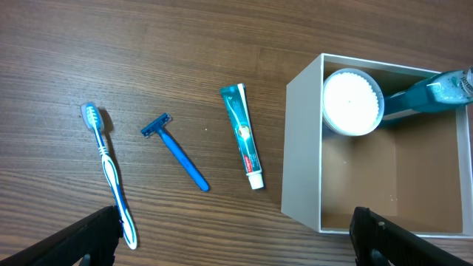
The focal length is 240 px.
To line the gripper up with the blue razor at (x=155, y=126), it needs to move 10.3 cm to the left.
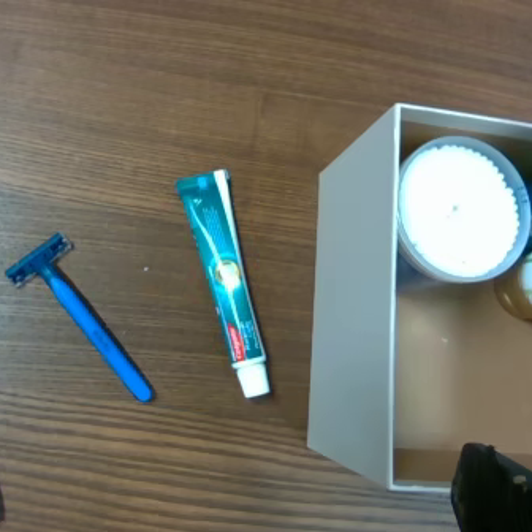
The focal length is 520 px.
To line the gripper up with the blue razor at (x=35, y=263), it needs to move 10.3 cm to the left.
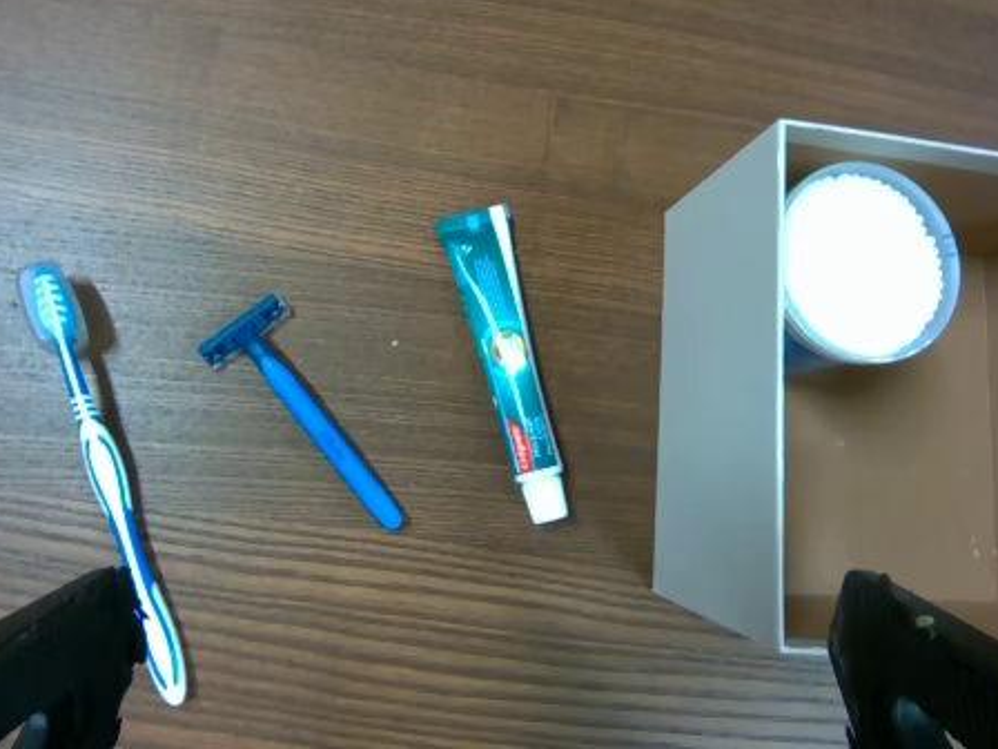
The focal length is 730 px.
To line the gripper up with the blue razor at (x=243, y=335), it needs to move 10.3 cm to the left.
